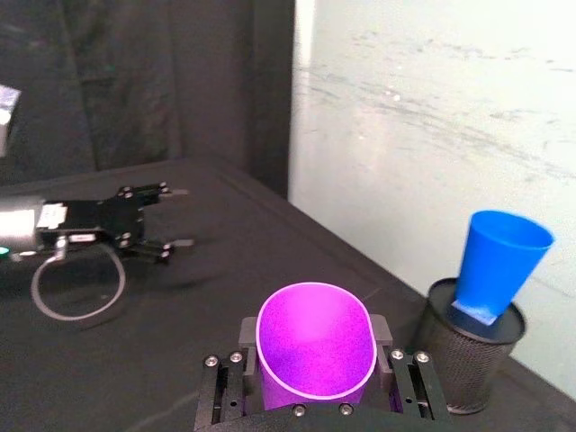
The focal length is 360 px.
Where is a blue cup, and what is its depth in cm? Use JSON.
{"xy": [507, 245], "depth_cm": 27.4}
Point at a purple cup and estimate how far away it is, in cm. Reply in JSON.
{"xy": [315, 335], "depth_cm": 17.3}
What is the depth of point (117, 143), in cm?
77.7
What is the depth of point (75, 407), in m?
0.317
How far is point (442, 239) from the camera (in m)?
0.747
